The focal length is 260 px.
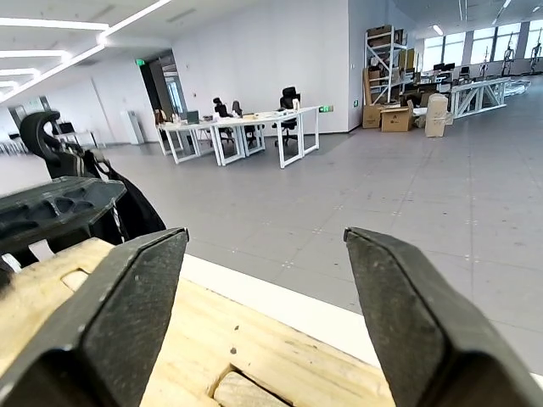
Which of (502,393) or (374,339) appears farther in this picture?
(374,339)

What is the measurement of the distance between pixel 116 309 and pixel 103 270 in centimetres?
1.2

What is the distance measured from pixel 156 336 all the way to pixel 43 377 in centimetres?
3.0

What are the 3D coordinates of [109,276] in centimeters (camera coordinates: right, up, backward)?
(-3.8, -1.4, -6.1)

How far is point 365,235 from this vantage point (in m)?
0.08

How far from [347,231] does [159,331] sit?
0.235 feet

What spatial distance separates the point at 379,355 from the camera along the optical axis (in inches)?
2.92

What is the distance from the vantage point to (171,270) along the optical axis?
8.7cm

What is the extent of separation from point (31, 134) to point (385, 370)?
43.83 inches

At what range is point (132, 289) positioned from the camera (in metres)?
0.06

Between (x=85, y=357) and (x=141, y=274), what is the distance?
2.2 centimetres

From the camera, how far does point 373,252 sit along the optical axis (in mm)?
78

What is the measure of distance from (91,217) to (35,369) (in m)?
0.12

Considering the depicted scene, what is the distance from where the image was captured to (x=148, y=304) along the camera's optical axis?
0.07m

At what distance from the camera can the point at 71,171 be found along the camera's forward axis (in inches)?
32.56

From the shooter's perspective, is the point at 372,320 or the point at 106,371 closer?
the point at 106,371

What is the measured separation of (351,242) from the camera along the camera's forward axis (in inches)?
3.71

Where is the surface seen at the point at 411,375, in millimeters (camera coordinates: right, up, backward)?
(33, -36, -60)

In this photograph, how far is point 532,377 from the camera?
4.3cm

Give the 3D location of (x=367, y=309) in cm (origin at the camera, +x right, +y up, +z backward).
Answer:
(3.2, -2.9, -8.2)
